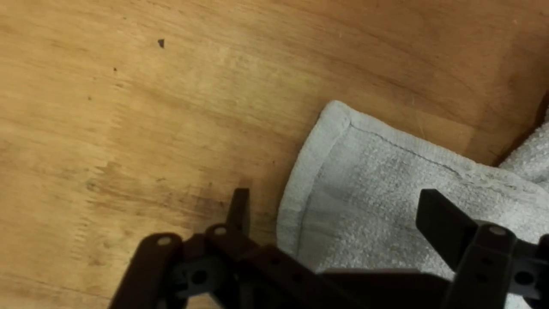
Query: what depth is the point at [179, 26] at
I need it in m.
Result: Approximately 0.17 m
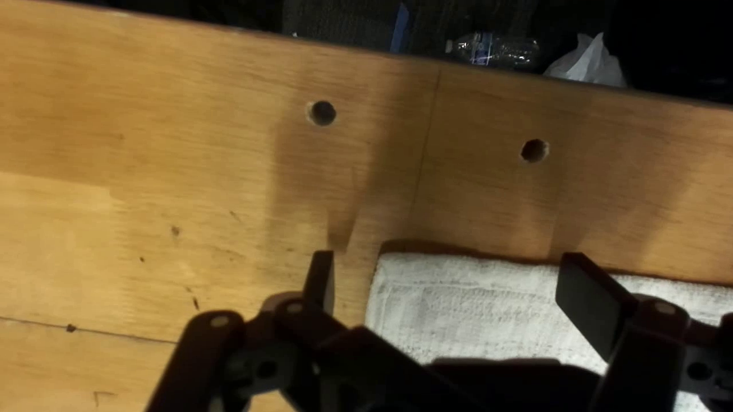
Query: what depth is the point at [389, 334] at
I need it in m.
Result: Approximately 0.19 m
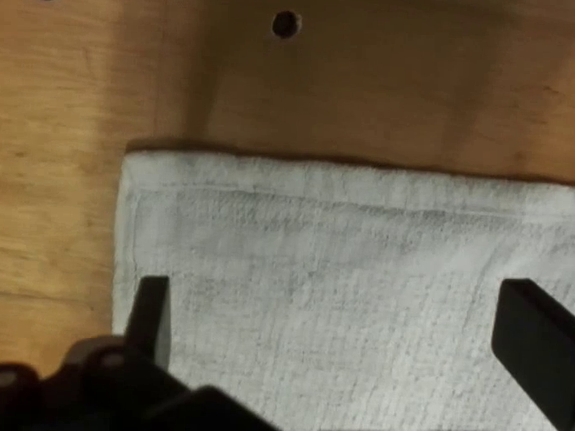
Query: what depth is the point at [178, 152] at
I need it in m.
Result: Approximately 0.22 m
